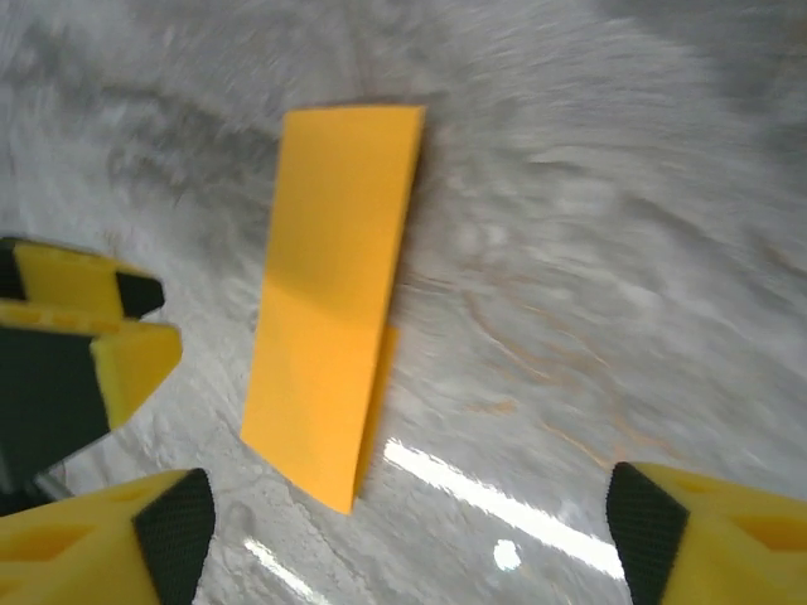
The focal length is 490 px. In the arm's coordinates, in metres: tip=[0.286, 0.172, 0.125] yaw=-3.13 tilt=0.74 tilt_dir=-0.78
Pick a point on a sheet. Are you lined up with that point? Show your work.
Sheet: at (336, 290)
Going straight down, the gripper lands at: (571, 406)
Error right in the picture ≈ -0.108 m
Error up in the picture ≈ 0.051 m
Picture right, in the arm's axes = (cos(yaw), sin(yaw)) = (cos(-3.13), sin(-3.13)) = (-1.000, -0.012)
Picture up, in the arm's axes = (-sin(yaw), cos(yaw)) = (0.012, -1.000)
Move = error right × picture right + error up × picture up = -0.108 × (-1.000, -0.012) + 0.051 × (0.012, -1.000) = (0.109, -0.050) m
New position = tip + move = (0.286, 0.172) + (0.109, -0.050) = (0.395, 0.122) m
Length of the move = √(0.109² + (-0.050)²) = 0.120 m
Lined up (within 0.02 m)? 0.120 ≥ 0.02, so no
